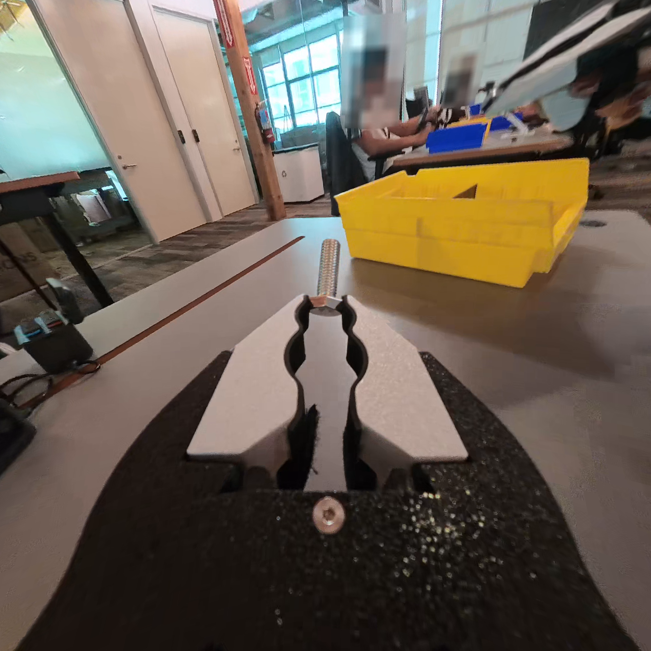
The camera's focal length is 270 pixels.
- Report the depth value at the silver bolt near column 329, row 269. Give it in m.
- 0.132m
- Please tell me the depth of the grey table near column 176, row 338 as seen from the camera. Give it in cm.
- 35.5cm
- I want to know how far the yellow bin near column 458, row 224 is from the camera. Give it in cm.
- 32.6cm
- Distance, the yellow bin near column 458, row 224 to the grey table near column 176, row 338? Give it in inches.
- 15.0in
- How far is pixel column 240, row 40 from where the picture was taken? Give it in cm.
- 278.0cm
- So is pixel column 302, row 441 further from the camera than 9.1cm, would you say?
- yes
